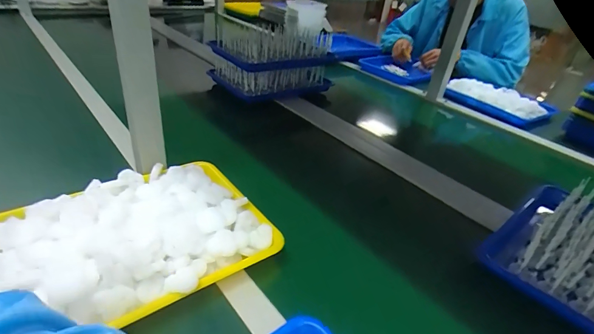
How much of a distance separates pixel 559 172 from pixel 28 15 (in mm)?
1804

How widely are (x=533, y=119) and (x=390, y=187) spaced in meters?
0.528

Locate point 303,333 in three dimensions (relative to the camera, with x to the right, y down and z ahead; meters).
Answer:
(0.007, 0.174, 0.364)

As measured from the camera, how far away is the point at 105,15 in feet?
3.833

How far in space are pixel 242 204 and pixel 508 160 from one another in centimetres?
106.5

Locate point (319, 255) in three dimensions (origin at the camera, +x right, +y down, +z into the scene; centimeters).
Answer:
(6.4, 24.9, 98.3)

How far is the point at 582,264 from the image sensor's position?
512mm

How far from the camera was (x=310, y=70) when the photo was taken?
1.034 metres

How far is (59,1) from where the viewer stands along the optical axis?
131.1 centimetres

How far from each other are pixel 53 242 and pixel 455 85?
1191mm

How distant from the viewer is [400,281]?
0.915m

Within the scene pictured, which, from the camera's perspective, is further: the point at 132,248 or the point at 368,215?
the point at 368,215

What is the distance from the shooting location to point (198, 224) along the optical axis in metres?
0.441

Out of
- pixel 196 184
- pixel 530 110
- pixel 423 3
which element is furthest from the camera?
pixel 423 3

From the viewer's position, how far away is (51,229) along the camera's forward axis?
403 millimetres

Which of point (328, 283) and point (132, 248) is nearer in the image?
point (132, 248)

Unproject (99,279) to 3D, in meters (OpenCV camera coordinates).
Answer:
(-0.211, 0.120, 0.372)

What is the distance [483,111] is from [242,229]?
0.968m

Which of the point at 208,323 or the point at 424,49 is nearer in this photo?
the point at 208,323

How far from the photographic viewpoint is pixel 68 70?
32.96 inches

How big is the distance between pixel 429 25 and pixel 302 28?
0.580 meters

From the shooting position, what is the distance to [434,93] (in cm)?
111.7

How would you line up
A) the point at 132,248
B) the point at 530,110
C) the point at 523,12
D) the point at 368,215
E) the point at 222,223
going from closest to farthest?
the point at 132,248 → the point at 222,223 → the point at 368,215 → the point at 530,110 → the point at 523,12
